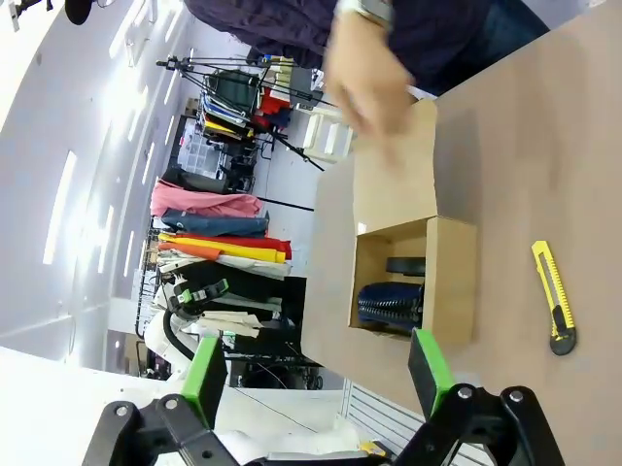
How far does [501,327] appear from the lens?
16.78 inches

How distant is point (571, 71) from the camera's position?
34.0 cm

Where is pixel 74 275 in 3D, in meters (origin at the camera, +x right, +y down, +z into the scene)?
(-2.875, 0.420, 3.596)

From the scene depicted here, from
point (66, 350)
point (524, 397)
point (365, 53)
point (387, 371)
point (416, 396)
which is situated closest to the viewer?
point (524, 397)

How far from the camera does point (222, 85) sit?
3669 millimetres

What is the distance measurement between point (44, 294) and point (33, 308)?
262 mm

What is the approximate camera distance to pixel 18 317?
2181 millimetres

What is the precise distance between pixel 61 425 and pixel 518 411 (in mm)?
2132

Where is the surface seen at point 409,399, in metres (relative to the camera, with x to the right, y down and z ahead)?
(0.179, 0.288, 0.578)

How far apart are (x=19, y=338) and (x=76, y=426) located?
4.802ft

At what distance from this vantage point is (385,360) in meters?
0.670

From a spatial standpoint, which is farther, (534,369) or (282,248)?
(282,248)

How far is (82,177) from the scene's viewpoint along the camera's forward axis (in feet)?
10.971

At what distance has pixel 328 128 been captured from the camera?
2940 mm

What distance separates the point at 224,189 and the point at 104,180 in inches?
120.00

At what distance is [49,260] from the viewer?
2.723 metres

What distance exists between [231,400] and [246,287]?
2.278 feet

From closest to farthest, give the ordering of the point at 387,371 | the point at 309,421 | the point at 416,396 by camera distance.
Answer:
the point at 416,396, the point at 387,371, the point at 309,421

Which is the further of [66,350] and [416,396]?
[66,350]

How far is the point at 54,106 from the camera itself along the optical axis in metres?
2.251

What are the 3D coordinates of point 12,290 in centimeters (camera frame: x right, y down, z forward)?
(-239.1, 40.1, 206.5)

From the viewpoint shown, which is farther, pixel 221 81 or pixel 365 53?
pixel 221 81

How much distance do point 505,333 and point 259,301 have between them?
1.790 meters
